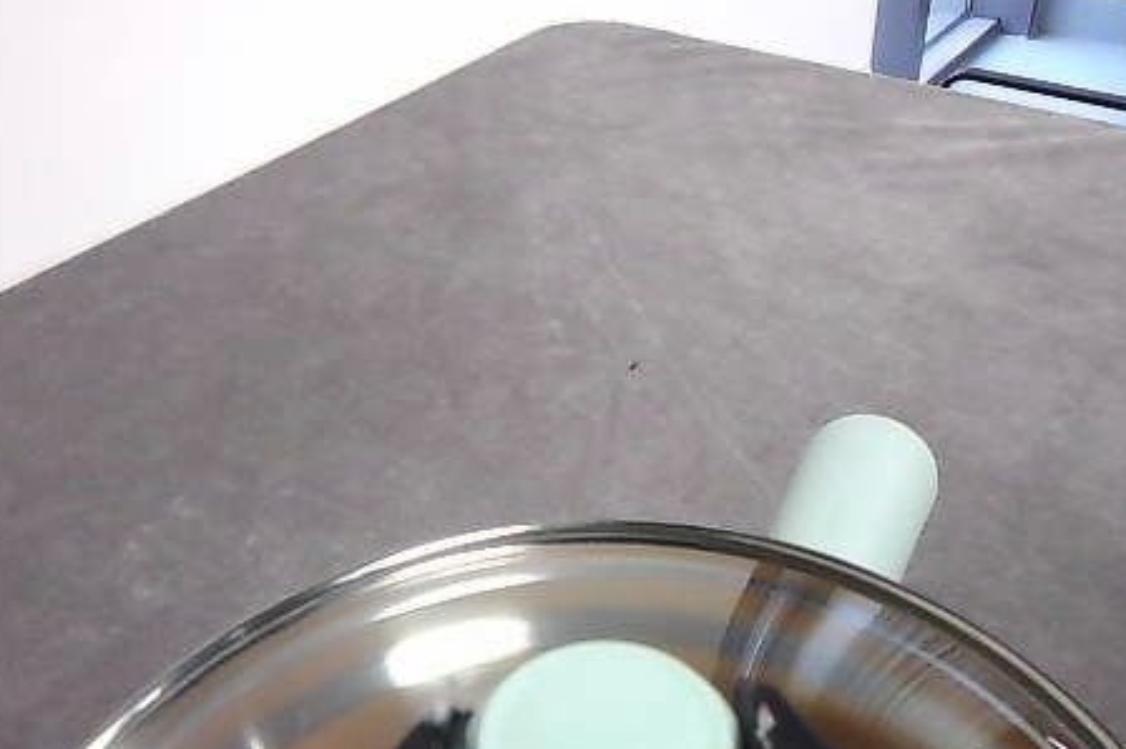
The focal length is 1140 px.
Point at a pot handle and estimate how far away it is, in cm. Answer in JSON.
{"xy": [860, 488], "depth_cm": 24.5}
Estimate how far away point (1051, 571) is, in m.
0.397
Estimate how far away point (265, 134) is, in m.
0.641
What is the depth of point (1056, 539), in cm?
40.9
